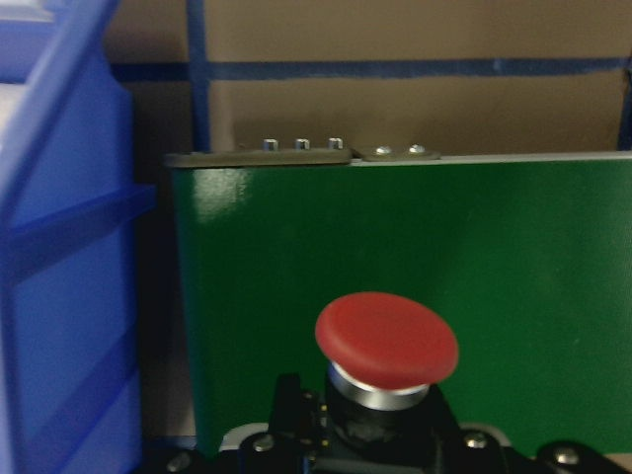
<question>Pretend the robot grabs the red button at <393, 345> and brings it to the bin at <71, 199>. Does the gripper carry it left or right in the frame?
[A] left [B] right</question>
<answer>A</answer>
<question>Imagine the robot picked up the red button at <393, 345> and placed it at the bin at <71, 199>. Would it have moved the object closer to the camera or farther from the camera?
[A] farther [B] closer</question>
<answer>A</answer>
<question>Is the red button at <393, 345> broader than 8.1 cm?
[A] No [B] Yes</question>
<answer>A</answer>
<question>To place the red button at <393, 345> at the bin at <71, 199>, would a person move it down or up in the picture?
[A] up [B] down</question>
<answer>A</answer>
